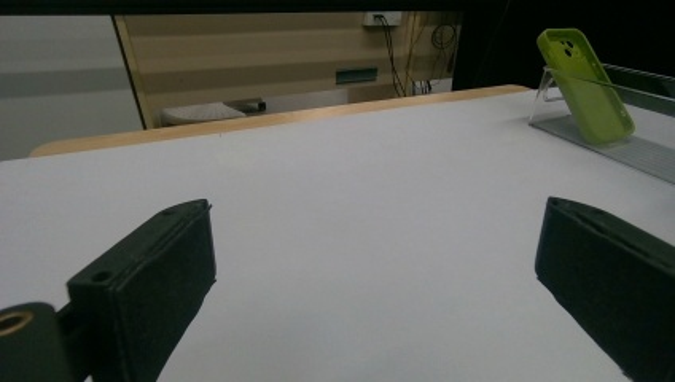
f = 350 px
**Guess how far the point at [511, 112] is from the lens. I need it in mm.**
496 mm.

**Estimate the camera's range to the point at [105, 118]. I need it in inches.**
48.6 in.

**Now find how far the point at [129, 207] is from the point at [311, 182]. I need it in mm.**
147 mm.

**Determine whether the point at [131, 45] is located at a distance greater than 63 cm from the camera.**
Yes.

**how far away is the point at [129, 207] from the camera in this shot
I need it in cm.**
26.9 cm.

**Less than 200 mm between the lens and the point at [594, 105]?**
No.

